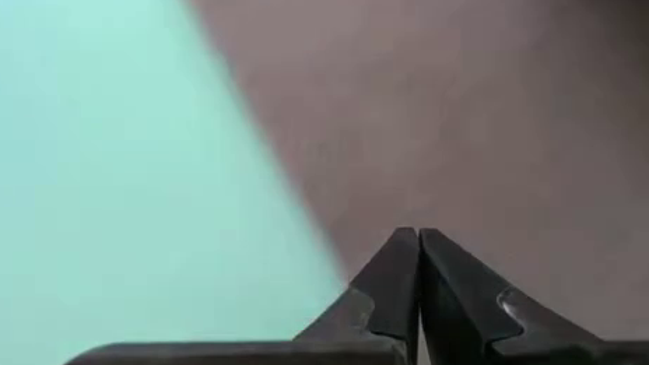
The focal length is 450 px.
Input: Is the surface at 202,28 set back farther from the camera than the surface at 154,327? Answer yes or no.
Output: yes
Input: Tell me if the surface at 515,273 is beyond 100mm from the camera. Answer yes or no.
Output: yes
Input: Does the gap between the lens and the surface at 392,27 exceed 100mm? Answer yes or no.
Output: yes
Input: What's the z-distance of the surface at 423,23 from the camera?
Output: approximately 198mm
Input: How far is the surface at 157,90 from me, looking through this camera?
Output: approximately 202mm
